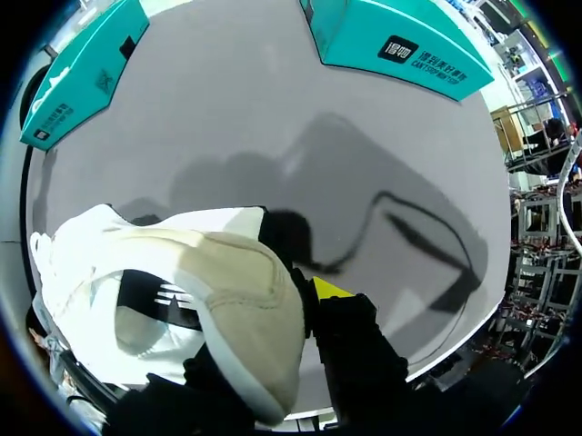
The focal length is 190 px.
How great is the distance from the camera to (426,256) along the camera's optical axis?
24.6 cm

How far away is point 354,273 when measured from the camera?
0.752 ft

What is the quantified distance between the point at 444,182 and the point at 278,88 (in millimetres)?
306

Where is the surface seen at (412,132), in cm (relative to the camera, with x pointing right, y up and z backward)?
(19.0, 12.5, -25.4)

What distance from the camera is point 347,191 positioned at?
23.4 cm

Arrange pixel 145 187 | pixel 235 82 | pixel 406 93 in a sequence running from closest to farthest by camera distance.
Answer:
pixel 145 187 → pixel 235 82 → pixel 406 93

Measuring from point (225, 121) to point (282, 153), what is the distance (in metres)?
0.088

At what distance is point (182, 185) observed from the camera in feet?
0.685

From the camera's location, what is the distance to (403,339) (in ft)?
0.776

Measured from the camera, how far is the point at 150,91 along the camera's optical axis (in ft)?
0.673

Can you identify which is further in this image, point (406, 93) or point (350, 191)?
point (406, 93)

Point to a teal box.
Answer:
(400,45)

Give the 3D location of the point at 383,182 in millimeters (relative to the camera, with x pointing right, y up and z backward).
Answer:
(119, 37, -241)

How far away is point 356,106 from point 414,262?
9.67 inches

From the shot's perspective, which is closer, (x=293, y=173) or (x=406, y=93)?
(x=293, y=173)

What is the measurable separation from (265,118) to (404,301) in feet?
1.080

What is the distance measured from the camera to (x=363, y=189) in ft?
0.776

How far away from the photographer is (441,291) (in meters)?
0.250
